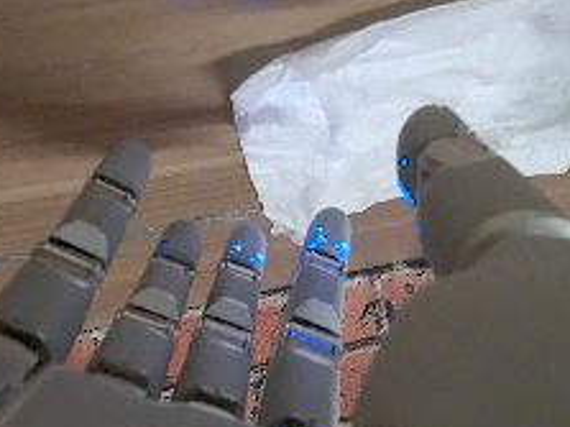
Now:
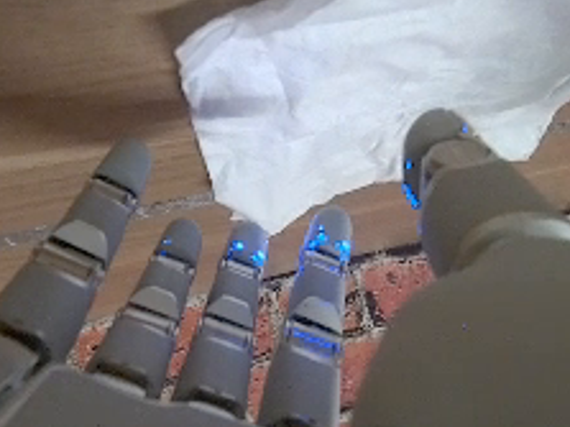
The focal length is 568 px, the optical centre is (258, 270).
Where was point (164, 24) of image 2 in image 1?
[223, 71]
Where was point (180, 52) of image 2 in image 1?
[235, 93]
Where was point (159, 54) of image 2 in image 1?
[217, 96]
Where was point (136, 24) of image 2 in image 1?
[200, 73]
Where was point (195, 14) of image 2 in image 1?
[250, 61]
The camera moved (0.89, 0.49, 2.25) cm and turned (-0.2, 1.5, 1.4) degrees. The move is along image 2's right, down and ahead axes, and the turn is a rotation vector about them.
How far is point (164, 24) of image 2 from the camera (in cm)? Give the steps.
In image 1: (223, 71)
Lens distortion: small, but non-square pixels can throw off triangulation
Depth by eye ~ 15.9 cm
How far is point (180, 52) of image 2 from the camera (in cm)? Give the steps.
In image 1: (235, 93)
Lens distortion: small, but non-square pixels can throw off triangulation
Depth by eye ~ 17.0 cm
